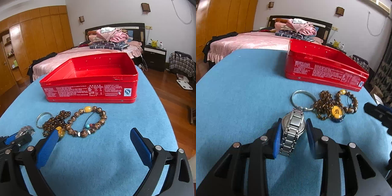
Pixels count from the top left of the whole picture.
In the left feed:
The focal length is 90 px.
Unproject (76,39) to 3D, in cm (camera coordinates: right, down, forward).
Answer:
(-80.7, -231.5, 308.4)

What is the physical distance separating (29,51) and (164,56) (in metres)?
3.642

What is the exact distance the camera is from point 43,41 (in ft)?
7.716

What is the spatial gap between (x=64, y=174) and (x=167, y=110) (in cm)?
104.3

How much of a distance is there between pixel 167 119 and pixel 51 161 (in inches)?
9.12

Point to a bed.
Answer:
(94, 52)

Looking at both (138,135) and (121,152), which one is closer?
(138,135)

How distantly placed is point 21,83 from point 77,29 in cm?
277.3

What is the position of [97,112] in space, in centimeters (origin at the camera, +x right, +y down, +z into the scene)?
(-0.1, 3.0, 19.2)

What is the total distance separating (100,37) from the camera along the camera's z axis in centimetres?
125.0

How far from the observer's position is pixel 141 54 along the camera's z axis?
1.665m

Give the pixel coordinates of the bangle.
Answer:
[44,119]

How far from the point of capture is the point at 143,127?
5.77 inches

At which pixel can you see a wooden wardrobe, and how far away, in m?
(34, 45), 2.154 m

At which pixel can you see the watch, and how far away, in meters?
(26, 130), 0.149 meters

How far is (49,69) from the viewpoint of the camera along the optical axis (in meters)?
0.845

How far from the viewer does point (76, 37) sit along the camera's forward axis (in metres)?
3.034

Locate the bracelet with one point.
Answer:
[91, 120]

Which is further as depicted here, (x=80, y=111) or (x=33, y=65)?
(x=33, y=65)

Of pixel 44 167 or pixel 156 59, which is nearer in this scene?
pixel 44 167

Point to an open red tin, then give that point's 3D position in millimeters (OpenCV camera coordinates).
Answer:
[90,89], at (-17, -19, 195)

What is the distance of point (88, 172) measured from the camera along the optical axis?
0.325 feet

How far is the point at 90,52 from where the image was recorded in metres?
1.145
